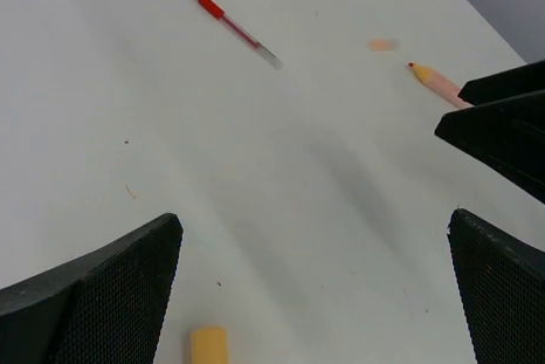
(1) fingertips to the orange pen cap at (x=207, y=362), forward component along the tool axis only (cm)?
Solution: 0.9cm.
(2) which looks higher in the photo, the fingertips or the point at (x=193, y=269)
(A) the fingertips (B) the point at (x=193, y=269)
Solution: A
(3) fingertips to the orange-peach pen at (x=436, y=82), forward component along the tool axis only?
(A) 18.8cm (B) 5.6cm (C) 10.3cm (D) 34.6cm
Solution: D
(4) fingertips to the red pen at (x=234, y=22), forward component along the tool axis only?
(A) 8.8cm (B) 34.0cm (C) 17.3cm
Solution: B
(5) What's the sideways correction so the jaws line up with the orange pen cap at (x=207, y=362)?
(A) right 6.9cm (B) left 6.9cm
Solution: B
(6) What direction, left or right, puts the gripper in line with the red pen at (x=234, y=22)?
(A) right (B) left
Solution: B
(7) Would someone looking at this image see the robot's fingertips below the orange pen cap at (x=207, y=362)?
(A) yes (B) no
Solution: B
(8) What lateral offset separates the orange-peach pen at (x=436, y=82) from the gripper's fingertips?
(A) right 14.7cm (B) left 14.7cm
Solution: A
